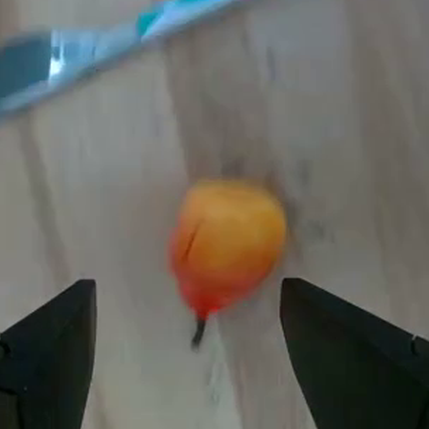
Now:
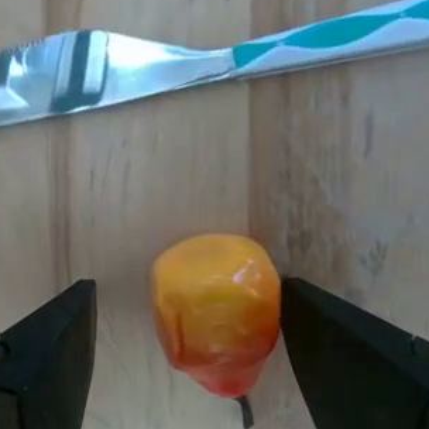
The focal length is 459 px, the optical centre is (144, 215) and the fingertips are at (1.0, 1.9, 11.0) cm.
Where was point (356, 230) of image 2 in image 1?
[280, 150]
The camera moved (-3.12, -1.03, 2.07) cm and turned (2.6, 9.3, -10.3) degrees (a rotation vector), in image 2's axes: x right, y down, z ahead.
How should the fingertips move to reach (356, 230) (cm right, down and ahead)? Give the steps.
Match in image 1: (280, 150)
Lens distortion: small
Without the rotation = (280, 150) rotated by (-2.6, -9.3, 10.3) degrees = (209, 191)
Disparity in x = 209 − 356 = -147 px
Pixels from centre = 209 − 144 = 65 px
Depth = (focal length × move right − pixels from centre × move ahead) ÷ disparity = (459 × (-3.12) − 65 × 2.07) ÷ (-147) = (-1432.08 − 134.55) ÷ (-147) = -1566.63 ÷ (-147) = 10.7 cm
Right of the camera = (x − centre x) × depth ÷ focal length = (356 − 144) × 10.7 ÷ 459 = 4.9 cm
Down from the camera = (y − centre y) × depth ÷ focal length = (230 − 215) × 10.7 ÷ 459 = 0.3 cm
From the fingertips = (right, down, depth) − fingertips = (4.9, 0.3, 10.7) − (1.0, 1.9, 11.0) = (3.9, -1.6, -0.3) cm
Is that point where the fingertips would close? maybe
